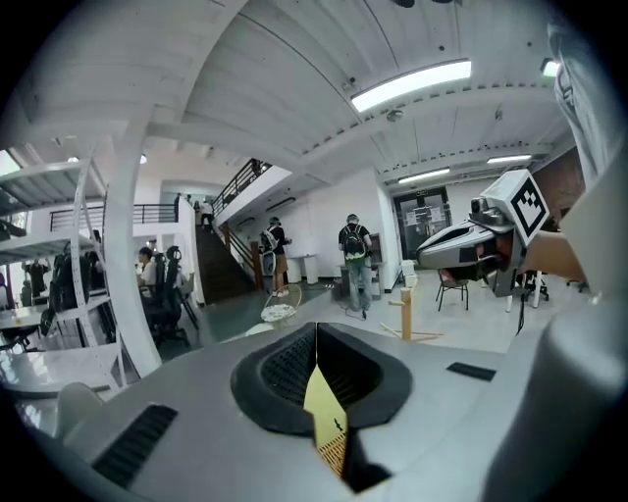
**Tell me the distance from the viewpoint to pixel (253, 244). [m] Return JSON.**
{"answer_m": 3.66}

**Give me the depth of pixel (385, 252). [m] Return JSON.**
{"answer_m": 2.89}

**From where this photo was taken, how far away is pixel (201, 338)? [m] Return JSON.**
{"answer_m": 1.35}

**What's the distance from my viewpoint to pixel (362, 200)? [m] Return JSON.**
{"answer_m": 3.09}

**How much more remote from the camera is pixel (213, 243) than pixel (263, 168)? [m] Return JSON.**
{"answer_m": 1.09}

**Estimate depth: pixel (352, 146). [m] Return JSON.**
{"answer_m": 2.27}

